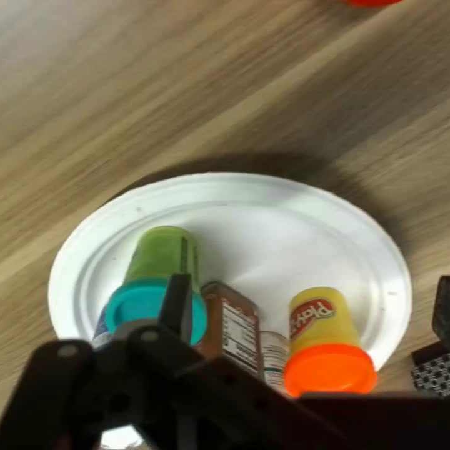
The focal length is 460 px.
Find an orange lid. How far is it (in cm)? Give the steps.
Position in the image: (330, 367)
Edges: (283, 372), (373, 367)
Size in the image = sqrt((373 - 283)^2 + (372 - 367)^2) = 90 px
Physical size: about 4.9 cm
Distance = focal length * physical size / size in the image = 460 * 4.9 / 90 = 25.0 cm
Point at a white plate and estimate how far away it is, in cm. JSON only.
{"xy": [289, 239], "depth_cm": 26.3}
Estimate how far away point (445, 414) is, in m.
0.091
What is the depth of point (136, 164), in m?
0.237
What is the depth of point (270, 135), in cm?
22.6
